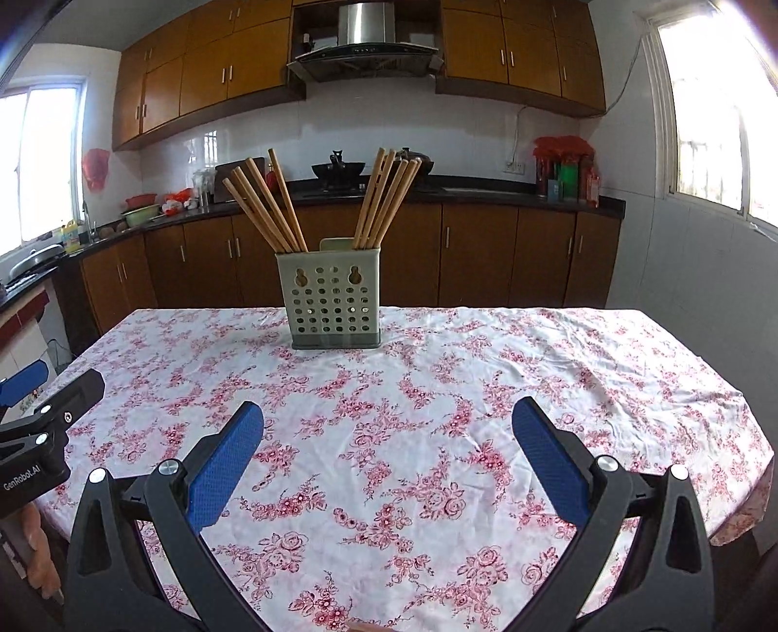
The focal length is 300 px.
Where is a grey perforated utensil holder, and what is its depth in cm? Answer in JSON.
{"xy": [330, 286], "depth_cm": 37.5}
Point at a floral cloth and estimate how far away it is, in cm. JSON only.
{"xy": [390, 499], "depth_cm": 21.1}
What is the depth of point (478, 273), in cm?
156.1
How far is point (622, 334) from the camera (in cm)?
43.7
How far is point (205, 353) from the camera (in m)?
0.397
